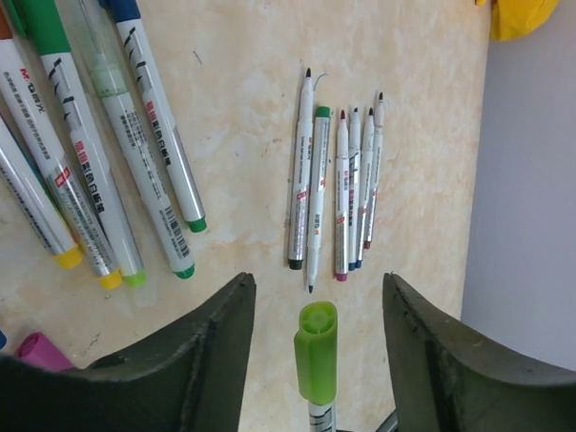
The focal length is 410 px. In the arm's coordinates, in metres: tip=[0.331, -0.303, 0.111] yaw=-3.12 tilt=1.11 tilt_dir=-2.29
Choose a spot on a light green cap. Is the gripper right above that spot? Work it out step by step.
Light green cap: pixel (315, 338)
Spot straight below the gripper: (175, 252)
Error right in the picture ≈ -0.025 m (measured in the arm's xy plane; from this camera angle, the point appears right of the landing spot)
Error up in the picture ≈ -0.007 m
Picture right, in the arm's axes = (cos(yaw), sin(yaw)) = (cos(-3.12), sin(-3.12)) = (-1.000, -0.022)
Picture up, in the arm's axes = (-sin(yaw), cos(yaw)) = (0.022, -1.000)
Move = error right × picture right + error up × picture up = -0.025 × (-1.000, -0.022) + (-0.007) × (0.022, -1.000) = (0.025, 0.008) m
New position = tip + move = (0.331, -0.303) + (0.025, 0.008) = (0.356, -0.295) m
Distance to move = √(0.025² + 0.008²) = 0.026 m
Lined up (within 0.02 m)? 0.026 ≥ 0.02, so no
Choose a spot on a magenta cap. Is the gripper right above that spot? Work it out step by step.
Magenta cap: pixel (39, 353)
Spot straight below the gripper: (175, 252)
Error right in the picture ≈ -0.061 m
Error up in the picture ≈ -0.030 m
Picture right, in the arm's axes = (cos(yaw), sin(yaw)) = (cos(-3.12), sin(-3.12)) = (-1.000, -0.022)
Picture up, in the arm's axes = (-sin(yaw), cos(yaw)) = (0.022, -1.000)
Move = error right × picture right + error up × picture up = -0.061 × (-1.000, -0.022) + (-0.030) × (0.022, -1.000) = (0.060, 0.031) m
New position = tip + move = (0.331, -0.303) + (0.060, 0.031) = (0.391, -0.272) m
Distance to move = √(0.060² + 0.031²) = 0.068 m
Lined up (within 0.02 m)? 0.068 ≥ 0.02, so no
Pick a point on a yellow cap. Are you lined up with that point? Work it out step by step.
Yellow cap: pixel (71, 257)
Spot straight below the gripper: (175, 252)
Error right in the picture ≈ -0.046 m
Error up in the picture ≈ 0.006 m
Picture right, in the arm's axes = (cos(yaw), sin(yaw)) = (cos(-3.12), sin(-3.12)) = (-1.000, -0.022)
Picture up, in the arm's axes = (-sin(yaw), cos(yaw)) = (0.022, -1.000)
Move = error right × picture right + error up × picture up = -0.046 × (-1.000, -0.022) + 0.006 × (0.022, -1.000) = (0.046, -0.005) m
New position = tip + move = (0.331, -0.303) + (0.046, -0.005) = (0.377, -0.308) m
Distance to move = √(0.046² + (-0.005)²) = 0.046 m
Lined up (within 0.02 m)? 0.046 ≥ 0.02, so no
